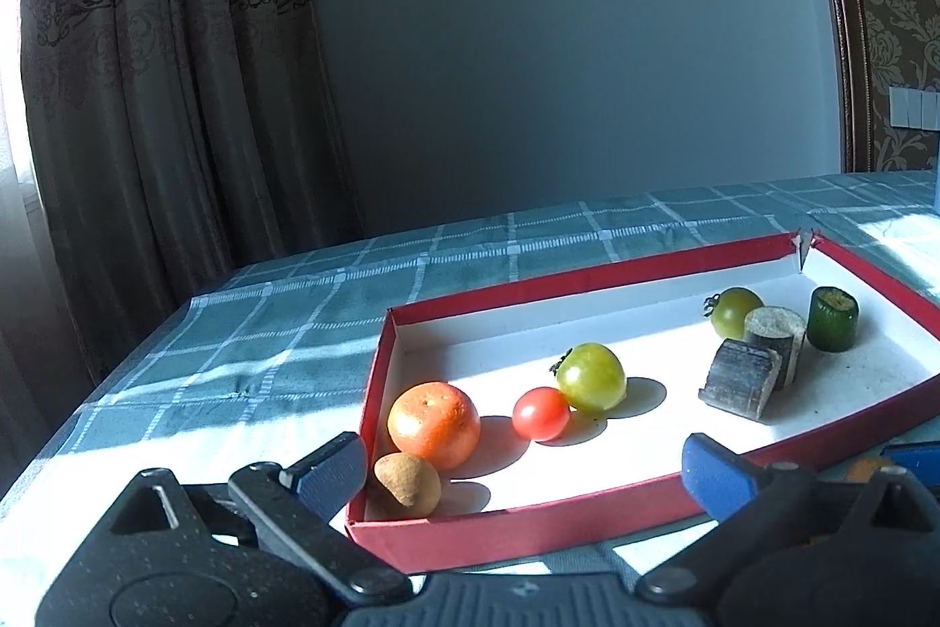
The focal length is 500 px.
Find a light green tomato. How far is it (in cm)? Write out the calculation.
Position in the image: (592, 381)
Edges: (570, 349), (613, 408)
Size in pixels = √((613 - 570)² + (408 - 349)²) = 73 px
Real size ≈ 3.5 cm
Distance from the camera = focal length × real size / size in pixels = 500 × 3.5 / 73 = 24.0 cm
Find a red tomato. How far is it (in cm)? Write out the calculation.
Position in the image: (539, 415)
Edges: (512, 414), (569, 414)
Size in pixels = 569 - 512 = 57 px
Real size ≈ 2.7 cm
Distance from the camera = focal length × real size / size in pixels = 500 × 2.7 / 57 = 23.7 cm
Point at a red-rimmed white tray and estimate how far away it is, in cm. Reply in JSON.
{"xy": [846, 399], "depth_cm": 22.2}
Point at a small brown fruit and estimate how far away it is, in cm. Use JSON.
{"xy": [405, 488], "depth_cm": 18.9}
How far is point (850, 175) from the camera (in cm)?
63.2
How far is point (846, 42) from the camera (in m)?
0.764
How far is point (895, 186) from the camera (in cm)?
56.3
